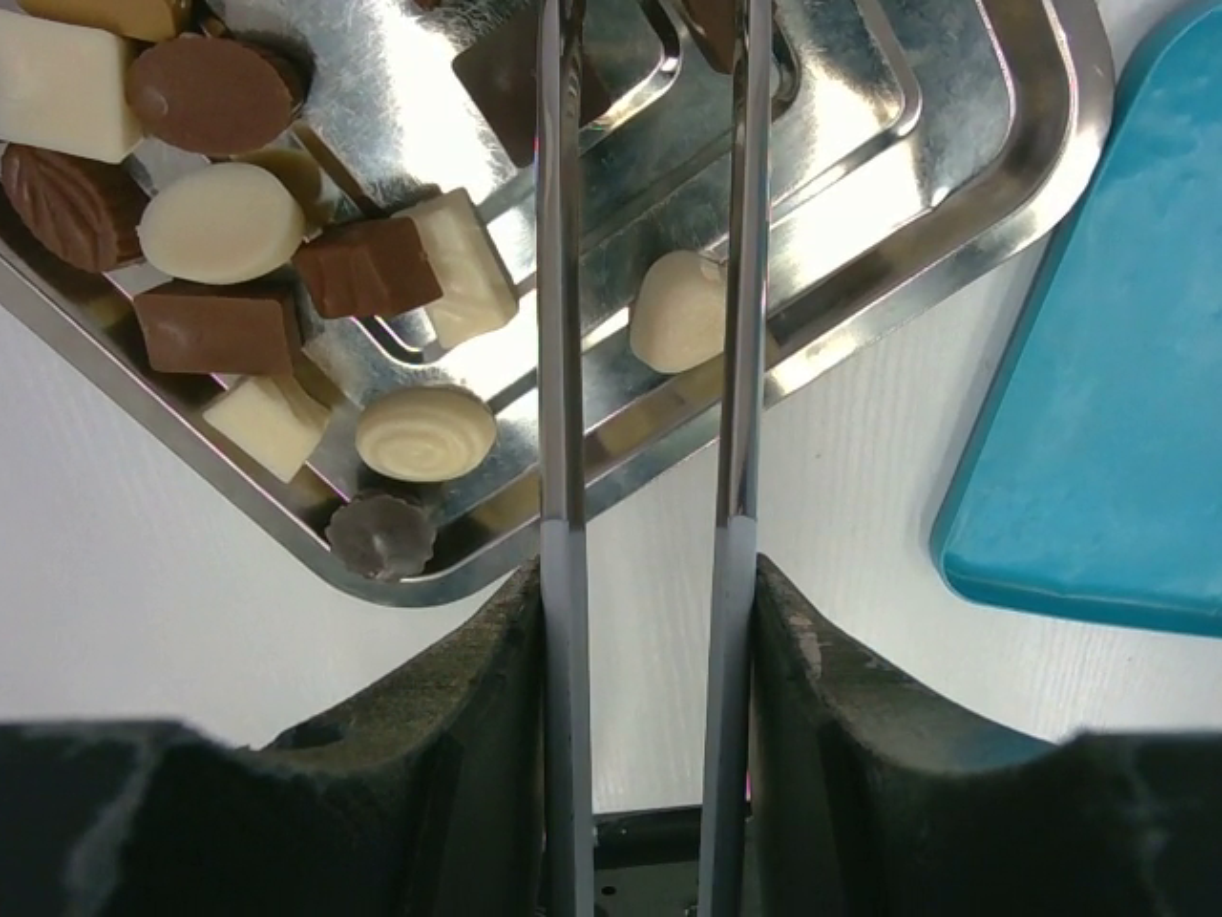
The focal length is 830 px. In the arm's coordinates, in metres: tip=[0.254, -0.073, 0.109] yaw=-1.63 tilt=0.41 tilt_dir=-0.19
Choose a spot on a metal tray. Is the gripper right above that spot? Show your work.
Metal tray: pixel (942, 96)
Spot straight below the gripper: (632, 365)
Error right in the image ≈ 0.080 m
Error up in the image ≈ 0.071 m
Image right, in the arm's axes = (cos(yaw), sin(yaw)) = (cos(-1.63), sin(-1.63)) = (-0.059, -0.998)
Image up, in the arm's axes = (-sin(yaw), cos(yaw)) = (0.998, -0.059)
Move = error right × image right + error up × image up = 0.080 × (-0.059, -0.998) + 0.071 × (0.998, -0.059) = (0.066, -0.084) m
Target = tip + move = (0.254, -0.073) + (0.066, -0.084) = (0.320, -0.157) m
Length of the move = √(0.066² + (-0.084)²) = 0.107 m
Lined up (within 0.02 m)? 0.107 ≥ 0.02, so no
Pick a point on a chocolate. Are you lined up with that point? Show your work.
Chocolate: pixel (216, 90)
Spot straight below the gripper: (632, 365)
Error right in the image ≈ -0.091 m
Error up in the image ≈ 0.076 m
Image right, in the arm's axes = (cos(yaw), sin(yaw)) = (cos(-1.63), sin(-1.63)) = (-0.059, -0.998)
Image up, in the arm's axes = (-sin(yaw), cos(yaw)) = (0.998, -0.059)
Move = error right × image right + error up × image up = -0.091 × (-0.059, -0.998) + 0.076 × (0.998, -0.059) = (0.081, 0.086) m
Target = tip + move = (0.254, -0.073) + (0.081, 0.086) = (0.335, 0.013) m
Length of the move = √(0.081² + 0.086²) = 0.118 m
Lined up (within 0.02 m)? 0.118 ≥ 0.02, so no
